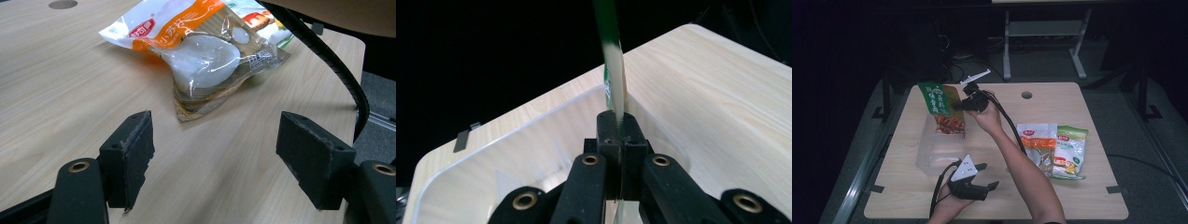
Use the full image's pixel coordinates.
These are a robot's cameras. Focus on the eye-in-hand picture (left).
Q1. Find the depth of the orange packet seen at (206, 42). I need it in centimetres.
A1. The orange packet seen at (206, 42) sits about 24.8 cm away.

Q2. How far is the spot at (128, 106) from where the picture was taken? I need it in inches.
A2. I'd estimate 8.7 in.

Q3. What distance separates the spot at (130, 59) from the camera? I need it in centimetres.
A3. The camera is 28.0 cm from the spot at (130, 59).

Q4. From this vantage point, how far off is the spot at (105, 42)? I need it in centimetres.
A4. Roughly 30.4 cm from the viewpoint.

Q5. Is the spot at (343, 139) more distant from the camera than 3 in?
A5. Yes

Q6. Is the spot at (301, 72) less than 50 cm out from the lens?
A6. Yes

